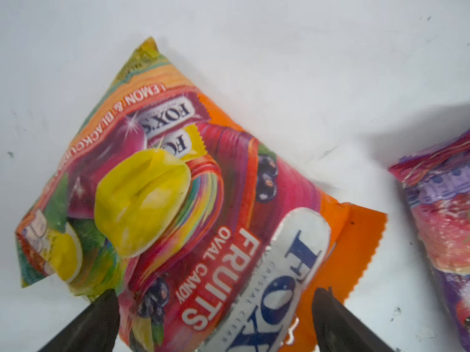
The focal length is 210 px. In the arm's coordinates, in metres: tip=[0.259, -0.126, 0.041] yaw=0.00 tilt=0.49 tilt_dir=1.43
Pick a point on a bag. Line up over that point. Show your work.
Bag: at (172, 215)
Where the gripper would land: (216, 301)
Error right in the image ≈ -0.018 m
Error up in the image ≈ 0.039 m
Image right, in the arm's axes = (cos(yaw), sin(yaw)) = (cos(0.00), sin(0.00)) = (1.000, 0.000)
Image up, in the arm's axes = (-sin(yaw), cos(yaw)) = (0.000, 1.000)
Move = error right * image right + error up * image up = -0.018 * (1.000, 0.000) + 0.039 * (0.000, 1.000) = (-0.018, 0.039) m
Goal = tip + move = (0.259, -0.126) + (-0.018, 0.039) = (0.241, -0.087) m
Distance to move = sqrt((-0.018)^2 + 0.039^2) = 0.043 m
Lined up before moving (within 0.02 m)? 0.043 >= 0.02, so no
